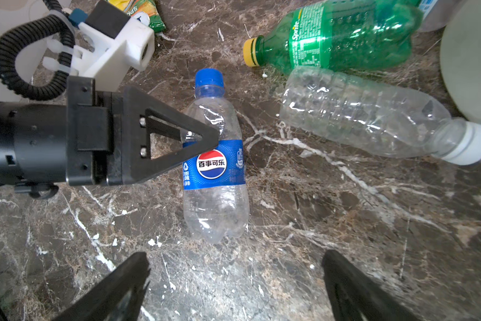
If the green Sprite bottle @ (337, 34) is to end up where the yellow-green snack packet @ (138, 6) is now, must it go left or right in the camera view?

Left.

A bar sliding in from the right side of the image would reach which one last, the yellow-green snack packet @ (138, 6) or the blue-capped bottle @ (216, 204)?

The yellow-green snack packet.

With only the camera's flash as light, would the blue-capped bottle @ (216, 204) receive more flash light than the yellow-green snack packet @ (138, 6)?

Yes.

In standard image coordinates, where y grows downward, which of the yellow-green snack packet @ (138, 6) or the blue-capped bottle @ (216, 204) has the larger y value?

The blue-capped bottle.

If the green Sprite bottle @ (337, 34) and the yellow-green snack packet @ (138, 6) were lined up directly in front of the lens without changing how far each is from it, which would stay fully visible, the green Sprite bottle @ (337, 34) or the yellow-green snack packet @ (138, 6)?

The green Sprite bottle.

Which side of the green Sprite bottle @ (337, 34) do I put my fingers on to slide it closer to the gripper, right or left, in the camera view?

Right.

